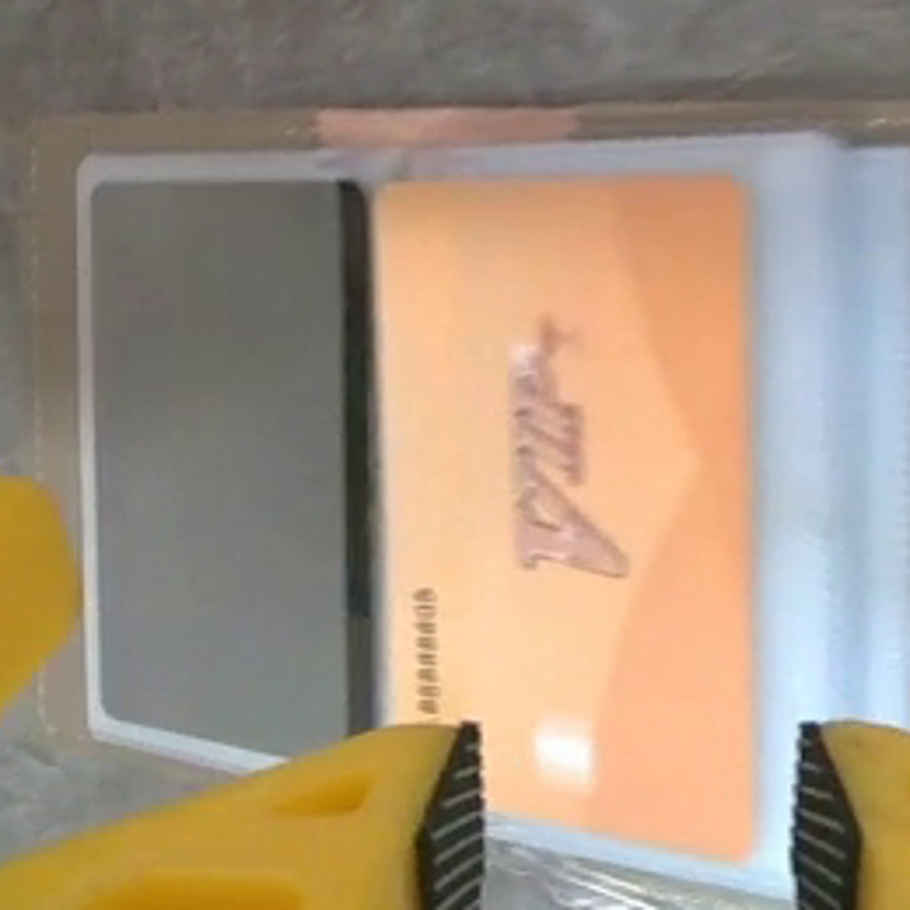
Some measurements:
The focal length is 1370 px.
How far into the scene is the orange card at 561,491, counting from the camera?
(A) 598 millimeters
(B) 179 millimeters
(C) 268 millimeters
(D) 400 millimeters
B
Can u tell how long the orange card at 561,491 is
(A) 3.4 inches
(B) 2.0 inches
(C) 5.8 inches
A
